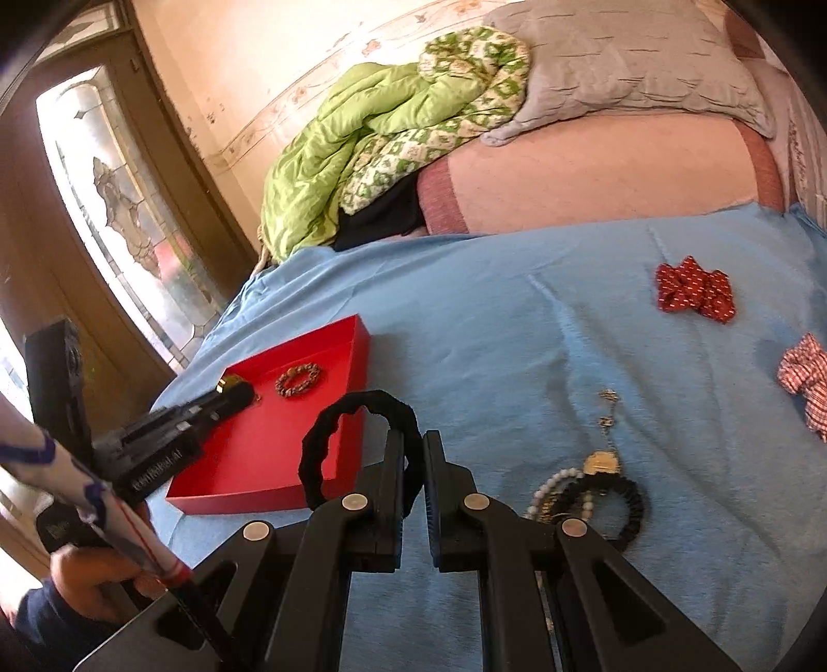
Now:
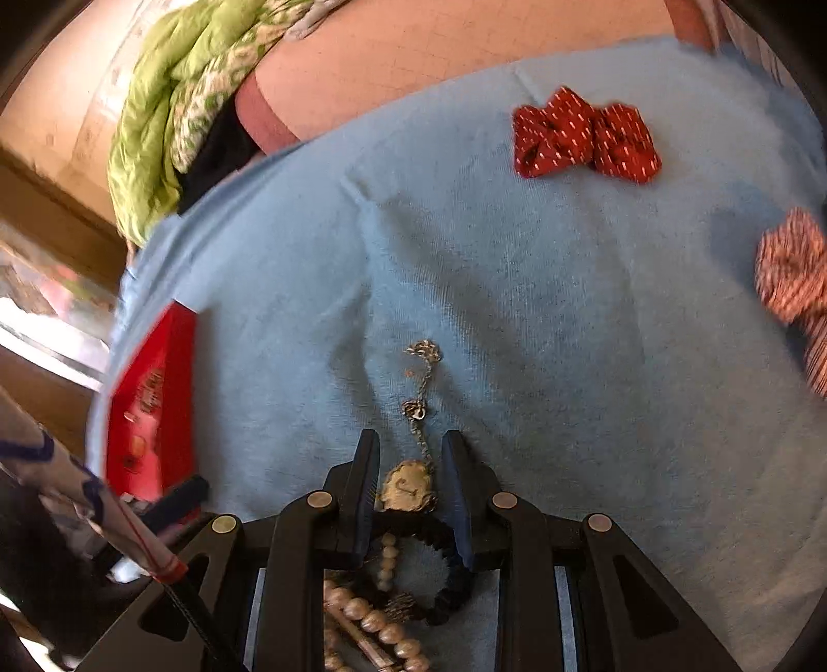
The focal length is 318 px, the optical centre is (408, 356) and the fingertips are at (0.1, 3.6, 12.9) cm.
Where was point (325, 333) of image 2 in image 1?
[534, 376]
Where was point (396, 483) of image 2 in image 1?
[593, 463]
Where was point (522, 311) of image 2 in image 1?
[661, 383]
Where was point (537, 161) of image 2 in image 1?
[672, 302]
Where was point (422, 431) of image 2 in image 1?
[609, 436]
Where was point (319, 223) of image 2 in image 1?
[514, 303]
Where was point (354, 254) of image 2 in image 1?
[551, 331]
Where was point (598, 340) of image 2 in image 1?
[697, 399]
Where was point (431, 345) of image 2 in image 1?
[613, 392]
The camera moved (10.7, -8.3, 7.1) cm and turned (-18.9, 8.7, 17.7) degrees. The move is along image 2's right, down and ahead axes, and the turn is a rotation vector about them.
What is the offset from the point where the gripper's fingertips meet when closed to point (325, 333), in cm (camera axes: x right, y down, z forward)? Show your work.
Same point in image 1: (534, 376)
Lens distortion: too large to triangulate
Estimated depth ≈ 19.0 cm
Right of the camera = (x − centre x) × depth / focal length = (325 − 408) × 19.0 / 318 = -5.0 cm
Down from the camera = (y − centre y) × depth / focal length = (333 − 356) × 19.0 / 318 = -1.4 cm
From the fingertips = (right, down, depth) − fingertips = (-5.0, -1.4, 19.0) − (0.1, 3.6, 12.9) = (-5.1, -5.0, 6.1) cm
Between the fingers? no
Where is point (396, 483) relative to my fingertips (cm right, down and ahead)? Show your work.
Same point in image 1: (593, 463)
Lens distortion: large, but it mostly cancels out here
Corrected for the turn = (593, 463) rotated by (18.9, -8.7, -17.7) degrees = (536, 305)
Parallax in y = 305 − 483 = -178 px
Pixels from centre = 305 − 356 = -51 px
Depth = (focal length × move down − pixels from centre × move ahead) / parallax = (318 × (-8.3) − (-51) × 7.1) / (-178) = (-2639.4 − (-362.1)) / (-178) = -2277.3 / (-178) = 12.8 cm
Right of the camera ≈ -0.5 cm
Down from the camera ≈ 5.4 cm
From the fingertips = (right, down, depth) − fingertips = (-0.5, 5.4, 12.8) − (0.1, 3.6, 12.9) = (-0.6, 1.8, -0.1) cm
Between the fingers? maybe
